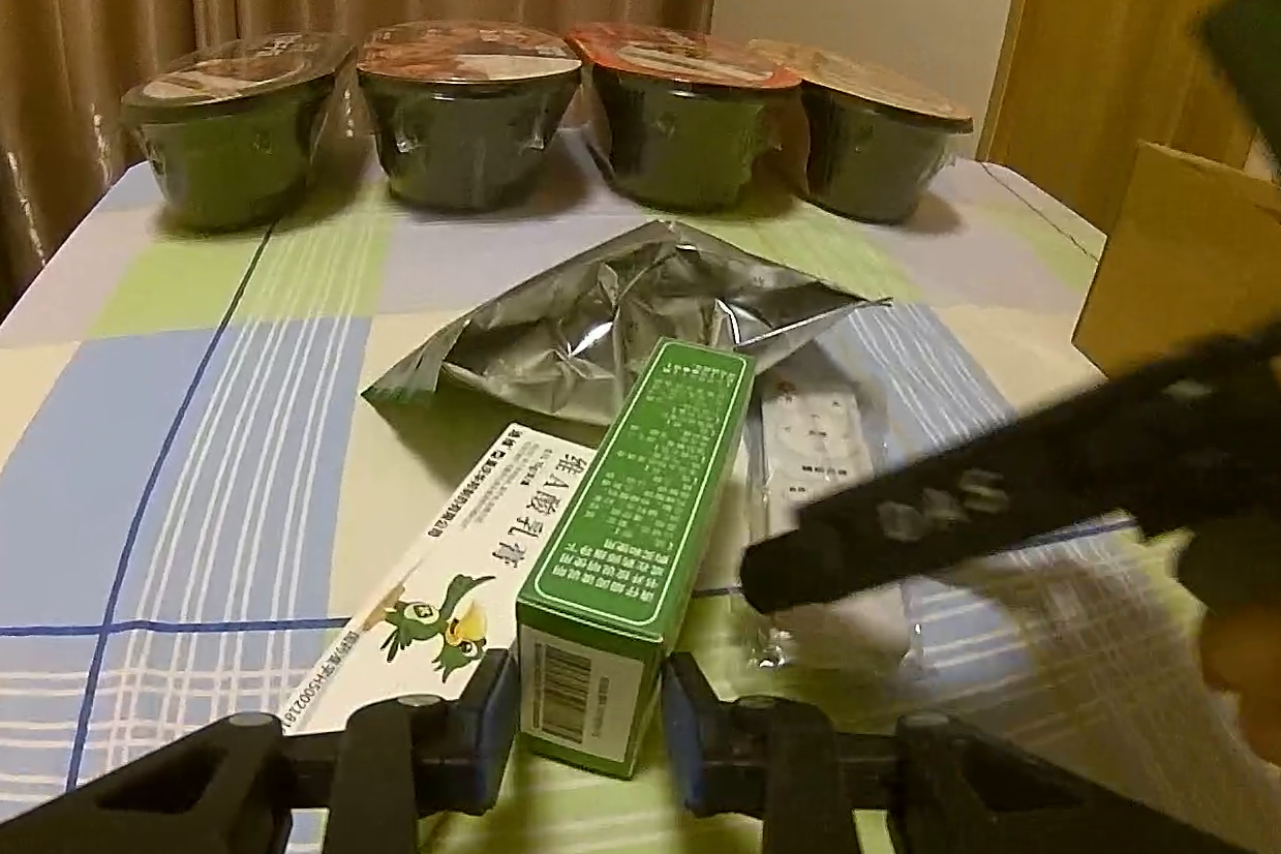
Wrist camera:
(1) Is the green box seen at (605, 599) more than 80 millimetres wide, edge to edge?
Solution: nope
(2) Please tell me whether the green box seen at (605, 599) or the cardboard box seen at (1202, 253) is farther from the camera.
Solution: the cardboard box
